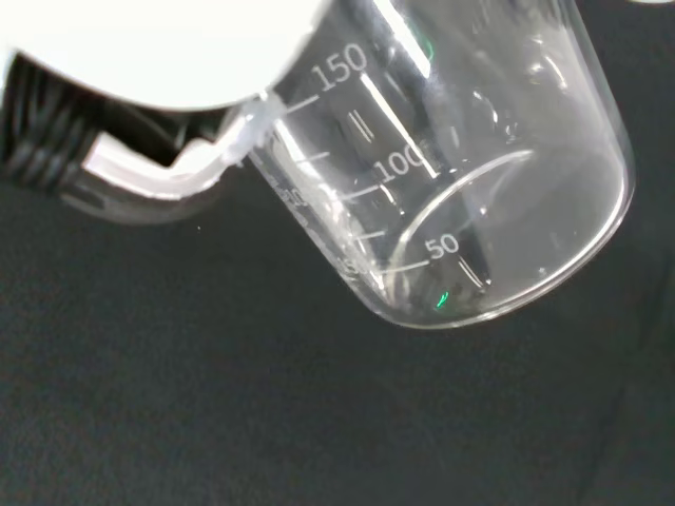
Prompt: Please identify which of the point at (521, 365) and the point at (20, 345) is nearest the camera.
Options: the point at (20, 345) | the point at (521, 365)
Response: the point at (20, 345)

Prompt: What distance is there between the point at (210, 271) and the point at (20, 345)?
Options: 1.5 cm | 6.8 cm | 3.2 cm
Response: 6.8 cm

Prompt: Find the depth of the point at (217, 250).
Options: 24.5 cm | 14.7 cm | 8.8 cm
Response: 24.5 cm

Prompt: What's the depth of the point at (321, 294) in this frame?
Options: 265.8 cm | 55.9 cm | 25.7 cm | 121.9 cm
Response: 25.7 cm

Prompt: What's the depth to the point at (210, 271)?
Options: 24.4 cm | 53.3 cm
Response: 24.4 cm

